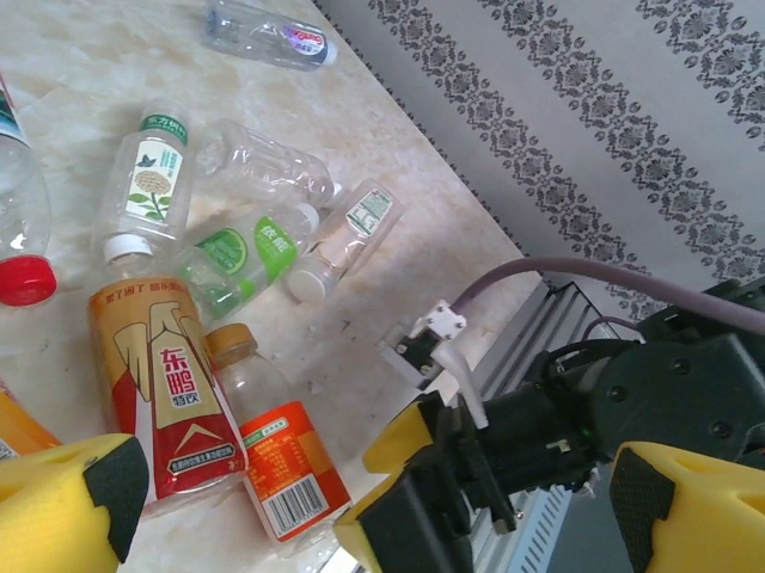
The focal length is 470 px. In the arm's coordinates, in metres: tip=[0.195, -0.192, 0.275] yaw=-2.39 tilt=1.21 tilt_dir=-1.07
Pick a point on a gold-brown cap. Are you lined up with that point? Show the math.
Gold-brown cap: at (227, 337)
Spot straight below the gripper: below the image
Error right in the image ≈ 0.015 m
Error up in the image ≈ 0.153 m
Image right, in the arm's axes = (cos(yaw), sin(yaw)) = (cos(-2.39), sin(-2.39)) = (-0.731, -0.683)
Image up, in the arm's axes = (-sin(yaw), cos(yaw)) = (0.683, -0.731)
Move = error right × image right + error up × image up = 0.015 × (-0.731, -0.683) + 0.153 × (0.683, -0.731) = (0.094, -0.122) m
Target = tip + move = (0.195, -0.192) + (0.094, -0.122) = (0.289, -0.314) m
Distance to move = √(0.094² + (-0.122)²) = 0.154 m
Lined up (within 0.02 m)? 0.154 ≥ 0.02, so no
